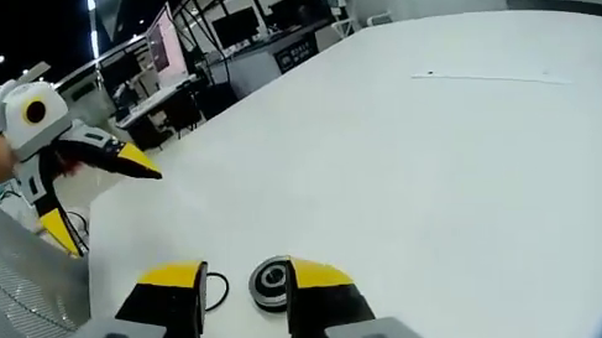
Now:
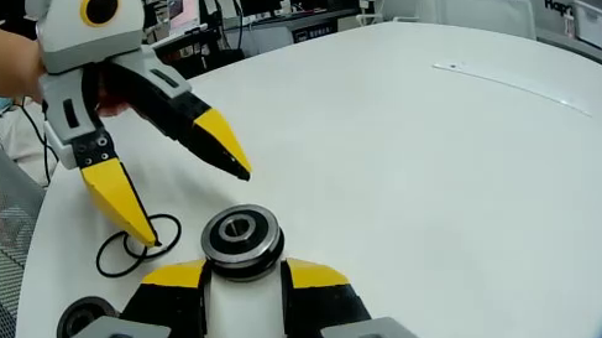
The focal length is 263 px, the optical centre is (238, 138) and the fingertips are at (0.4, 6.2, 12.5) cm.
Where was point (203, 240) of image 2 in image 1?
[250, 289]
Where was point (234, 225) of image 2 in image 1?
[272, 275]
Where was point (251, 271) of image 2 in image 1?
[285, 306]
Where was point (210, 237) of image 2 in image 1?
[256, 286]
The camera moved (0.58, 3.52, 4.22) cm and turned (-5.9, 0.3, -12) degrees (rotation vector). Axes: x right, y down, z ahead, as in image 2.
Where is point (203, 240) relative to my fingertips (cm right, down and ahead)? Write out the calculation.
Same point in image 1: (250, 289)
Lens distortion: large, but it mostly cancels out here
With the camera's turn undone = (250, 289) rotated by (5.9, -0.3, 12) degrees = (221, 254)
Parallax in x = 221 − 203 = 18 px
Pixels from centre = 221 − 238 = -17 px
Depth = (focal length × move right − pixels from centre × move ahead) ÷ parallax = (263 × 0.58 − (-17) × 4.22) ÷ 18 = (152.54 − (-71.74)) ÷ 18 = 224.28 ÷ 18 = 12.5 cm
Right of the camera ≈ -1.8 cm
Down from the camera ≈ 5.2 cm
From the fingertips = (right, down, depth) − fingertips = (-1.8, 5.2, 12.5) − (0.4, 6.2, 12.5) = (-2.2, -1.0, 0.0) cm
Would closing now pinch that exact spot? maybe
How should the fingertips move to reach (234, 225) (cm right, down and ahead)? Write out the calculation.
Same point in image 1: (272, 275)
Lens distortion: too large to triangulate
Depth by eye ≈ 13.4 cm
Right of the camera ≈ -0.2 cm
Down from the camera ≈ 4.6 cm
From the fingertips = (right, down, depth) − fingertips = (-0.2, 4.6, 13.4) − (0.4, 6.2, 12.5) = (-0.6, -1.6, 0.9) cm
Would closing now pinch that exact spot? maybe
